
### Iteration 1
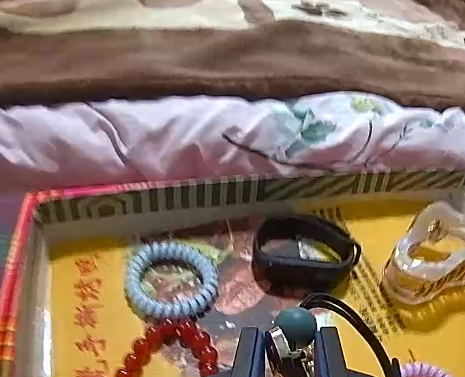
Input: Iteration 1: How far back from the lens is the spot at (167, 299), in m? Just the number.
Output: 0.228

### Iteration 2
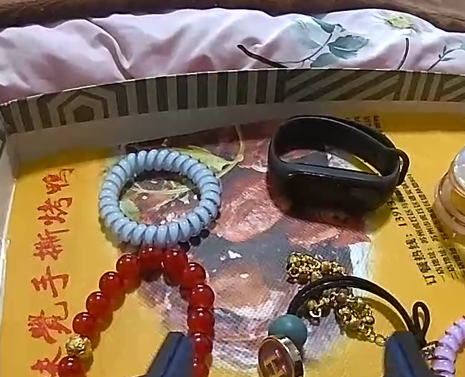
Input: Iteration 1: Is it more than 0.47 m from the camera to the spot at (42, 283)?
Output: nope
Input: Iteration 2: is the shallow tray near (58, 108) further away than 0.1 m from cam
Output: yep

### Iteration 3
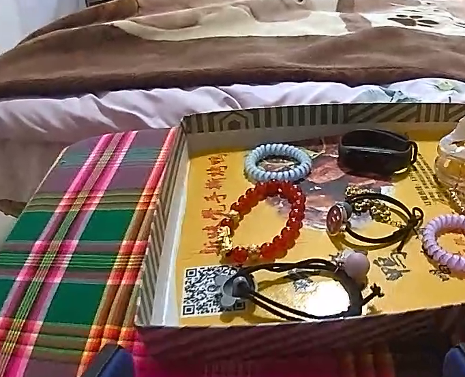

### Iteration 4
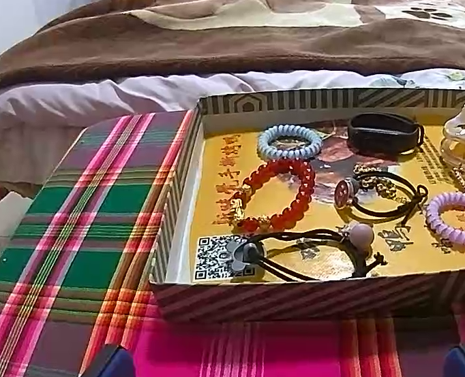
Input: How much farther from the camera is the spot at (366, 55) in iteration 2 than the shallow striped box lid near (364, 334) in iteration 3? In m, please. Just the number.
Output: 0.230
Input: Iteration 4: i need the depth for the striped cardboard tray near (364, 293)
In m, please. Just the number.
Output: 0.196
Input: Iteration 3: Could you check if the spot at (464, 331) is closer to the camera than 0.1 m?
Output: nope
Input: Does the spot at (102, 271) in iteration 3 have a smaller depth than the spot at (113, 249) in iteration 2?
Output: nope
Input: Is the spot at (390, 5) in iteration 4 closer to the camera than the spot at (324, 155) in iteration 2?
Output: nope
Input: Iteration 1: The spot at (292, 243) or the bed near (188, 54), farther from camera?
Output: bed near (188, 54)
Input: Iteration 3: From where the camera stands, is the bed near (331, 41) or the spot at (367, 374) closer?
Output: spot at (367, 374)
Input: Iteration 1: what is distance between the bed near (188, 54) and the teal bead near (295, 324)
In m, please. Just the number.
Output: 0.553
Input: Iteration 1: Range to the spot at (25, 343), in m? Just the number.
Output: 0.176
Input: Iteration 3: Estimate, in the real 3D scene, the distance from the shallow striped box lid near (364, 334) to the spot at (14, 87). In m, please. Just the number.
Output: 0.666
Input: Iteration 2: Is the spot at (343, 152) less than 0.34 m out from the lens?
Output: yep
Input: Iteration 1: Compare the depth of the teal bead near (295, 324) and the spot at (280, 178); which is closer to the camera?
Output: teal bead near (295, 324)
